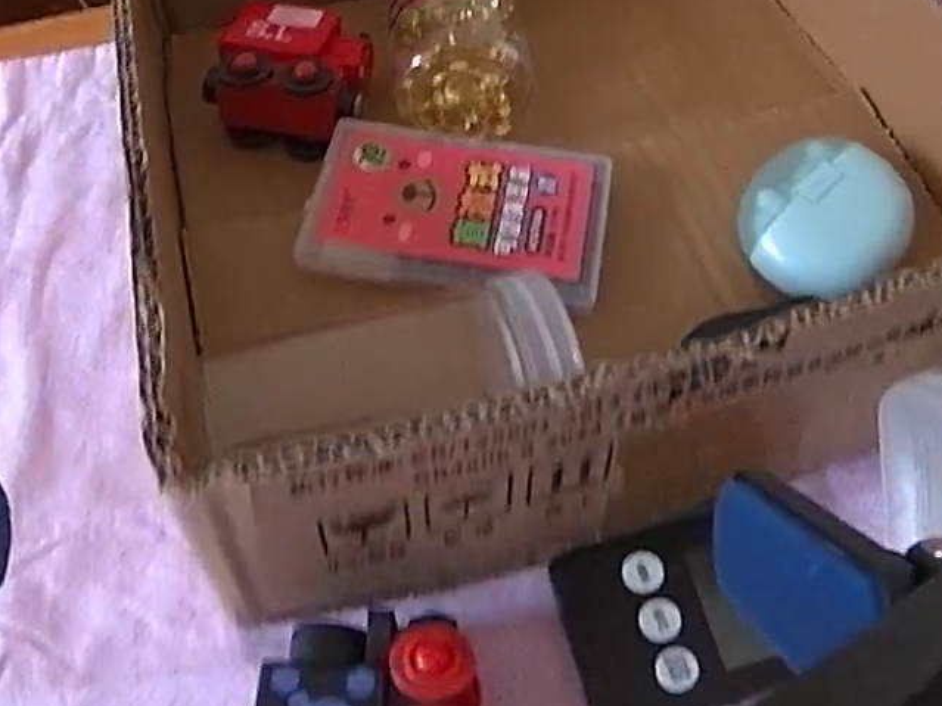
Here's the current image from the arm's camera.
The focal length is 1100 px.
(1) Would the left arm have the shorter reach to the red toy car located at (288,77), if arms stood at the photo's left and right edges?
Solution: yes
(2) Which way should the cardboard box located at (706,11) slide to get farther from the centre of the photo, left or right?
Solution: right
